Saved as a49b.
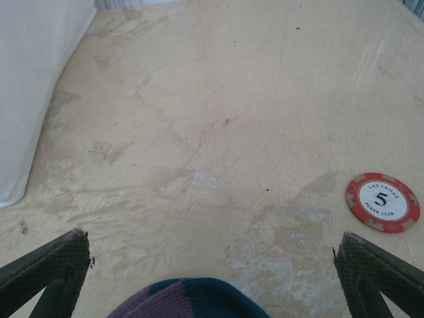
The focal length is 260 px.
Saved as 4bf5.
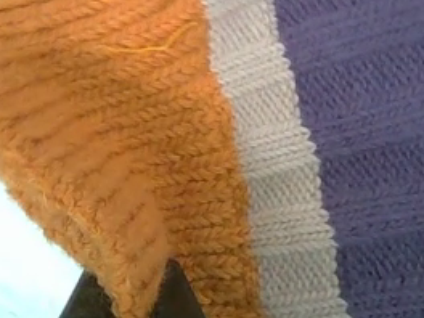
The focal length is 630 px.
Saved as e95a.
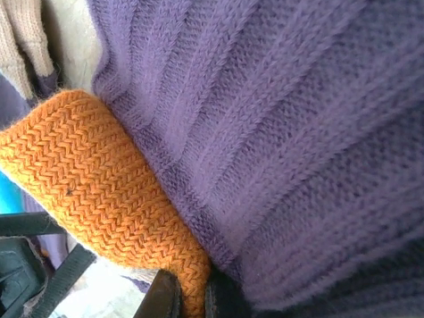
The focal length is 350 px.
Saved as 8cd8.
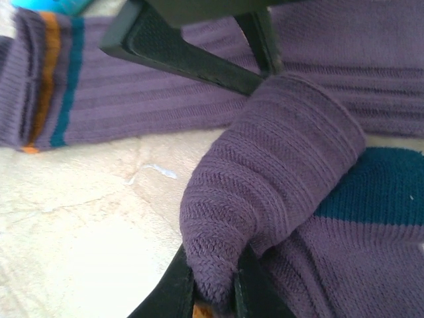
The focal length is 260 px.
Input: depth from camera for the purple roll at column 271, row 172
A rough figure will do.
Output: 8 cm.
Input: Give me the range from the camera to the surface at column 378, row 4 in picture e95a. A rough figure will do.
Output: 5 cm.
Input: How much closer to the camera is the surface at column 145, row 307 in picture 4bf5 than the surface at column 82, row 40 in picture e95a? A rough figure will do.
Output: 5 cm.
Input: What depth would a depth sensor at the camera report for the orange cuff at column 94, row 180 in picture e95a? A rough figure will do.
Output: 9 cm.
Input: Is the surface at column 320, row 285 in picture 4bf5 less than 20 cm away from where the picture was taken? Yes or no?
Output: Yes.
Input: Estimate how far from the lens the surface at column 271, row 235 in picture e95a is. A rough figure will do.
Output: 7 cm.
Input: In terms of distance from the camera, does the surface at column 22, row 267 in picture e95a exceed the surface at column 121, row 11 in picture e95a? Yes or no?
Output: Yes.
